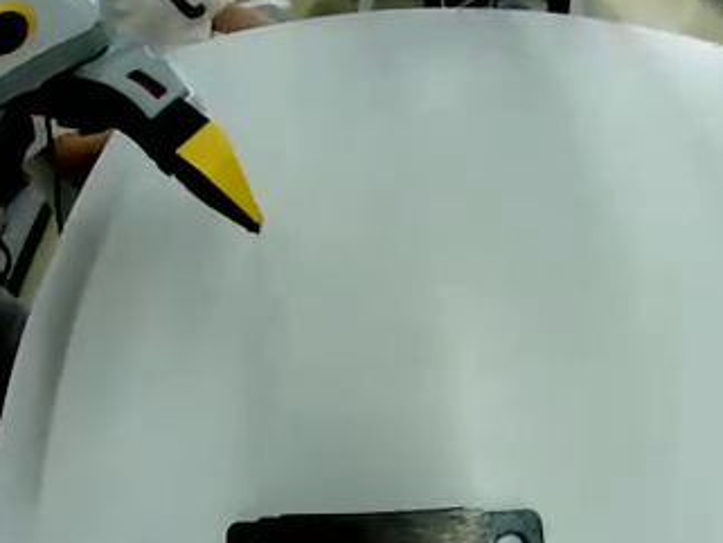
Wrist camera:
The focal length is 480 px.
For this image, determine the depth of the spot at <706, 339>. (in millimeters)
Answer: approx. 215mm
So how far away from us is the spot at <201, 377> in this picture (millimeters)?
Answer: approx. 238mm
Along the viewing direction, how far away is the spot at <147, 291> (millimeters)?
Answer: approx. 280mm
Estimate depth: the spot at <654, 264>. (in millimeters)
Answer: approx. 248mm
The spot at <379, 393> is it farther from camera than the spot at <566, 179>?
Answer: nope
I'd like to know the distance between the spot at <203, 512> and the spot at <566, 179>. (in millimeters)
Answer: approx. 293mm
